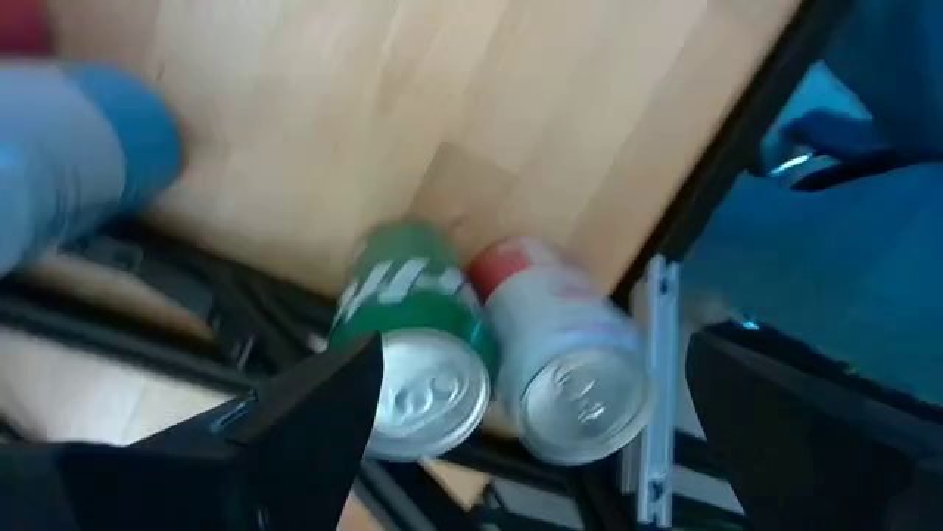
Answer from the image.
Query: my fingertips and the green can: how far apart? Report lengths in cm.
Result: roughly 7.7 cm
